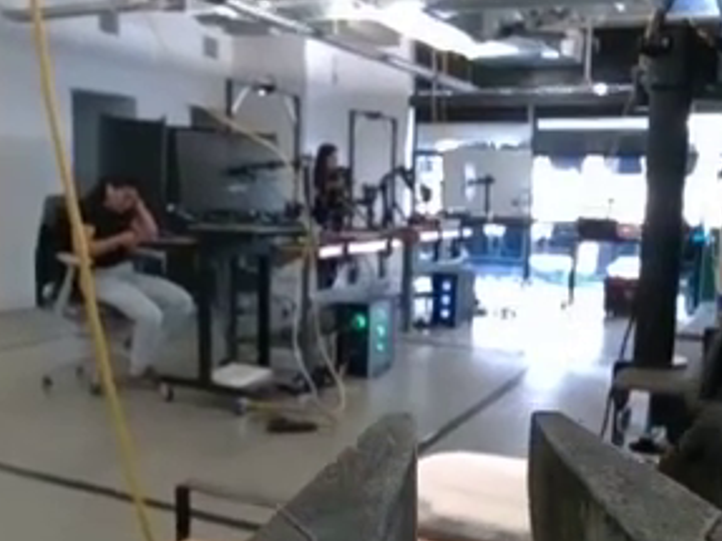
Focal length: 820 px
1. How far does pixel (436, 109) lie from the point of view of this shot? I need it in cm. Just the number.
514.1
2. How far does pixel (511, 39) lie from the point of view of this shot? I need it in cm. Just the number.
508.7
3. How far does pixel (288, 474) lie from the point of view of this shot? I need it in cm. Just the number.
315.0
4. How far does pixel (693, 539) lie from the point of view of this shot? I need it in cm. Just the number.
6.6
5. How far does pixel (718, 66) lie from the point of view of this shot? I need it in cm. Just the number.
93.8
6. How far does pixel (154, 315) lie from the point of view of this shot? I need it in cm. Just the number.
420.0
